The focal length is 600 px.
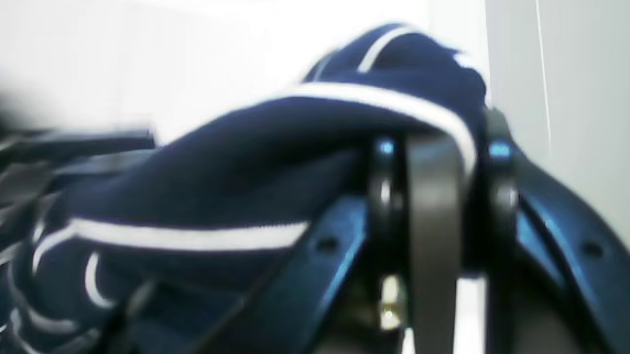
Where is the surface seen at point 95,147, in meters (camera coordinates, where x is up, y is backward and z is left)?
(0.021, -0.498, 0.156)

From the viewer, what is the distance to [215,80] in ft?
1.75

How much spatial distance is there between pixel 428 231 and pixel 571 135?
39.6cm

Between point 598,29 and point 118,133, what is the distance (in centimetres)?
37.0

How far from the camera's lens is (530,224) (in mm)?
85

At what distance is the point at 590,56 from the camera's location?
1.395ft

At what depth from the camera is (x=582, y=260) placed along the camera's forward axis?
2.89 inches

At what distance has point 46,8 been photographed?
53.1 centimetres

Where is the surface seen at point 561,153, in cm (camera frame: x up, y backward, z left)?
(2.0, -45.2, -19.4)

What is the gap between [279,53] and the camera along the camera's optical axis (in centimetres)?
54.7

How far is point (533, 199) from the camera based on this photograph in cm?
8.7

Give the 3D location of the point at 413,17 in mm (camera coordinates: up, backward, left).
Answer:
(154, -580, -96)

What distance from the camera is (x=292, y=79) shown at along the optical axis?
21.32 inches

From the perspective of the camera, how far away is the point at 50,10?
53.1 cm
